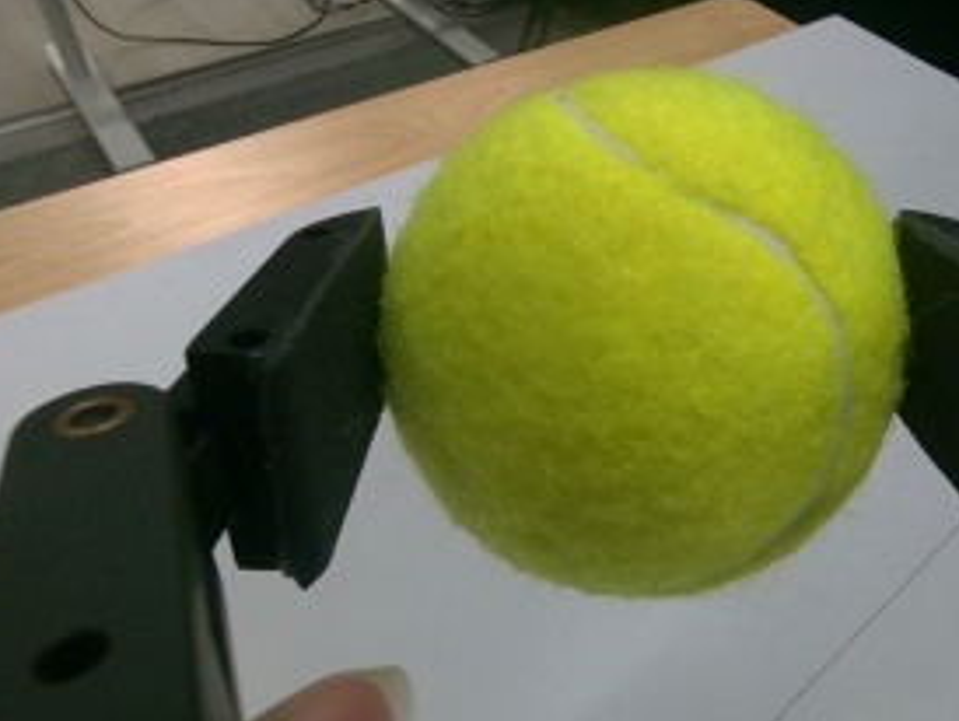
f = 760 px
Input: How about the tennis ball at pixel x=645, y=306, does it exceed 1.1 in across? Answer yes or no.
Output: Yes.
